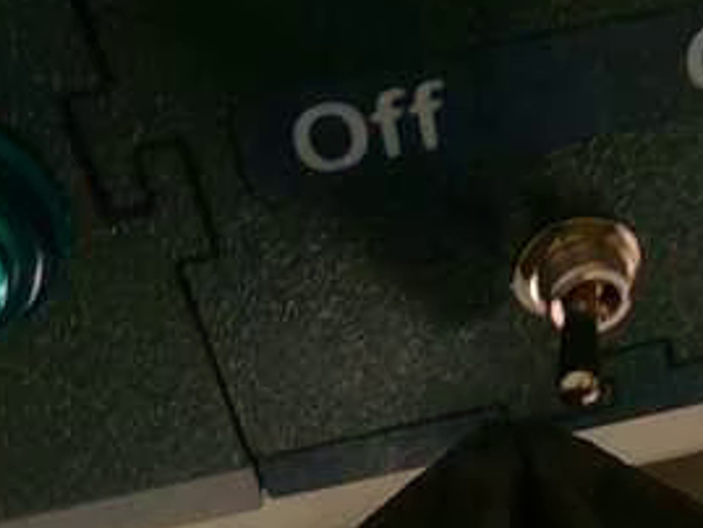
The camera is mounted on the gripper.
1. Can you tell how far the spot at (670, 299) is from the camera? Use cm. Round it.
16
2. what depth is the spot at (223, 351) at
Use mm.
152
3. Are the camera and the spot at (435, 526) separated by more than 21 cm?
No
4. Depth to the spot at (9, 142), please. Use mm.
129
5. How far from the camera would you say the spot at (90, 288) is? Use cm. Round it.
14
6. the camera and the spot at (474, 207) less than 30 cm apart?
Yes
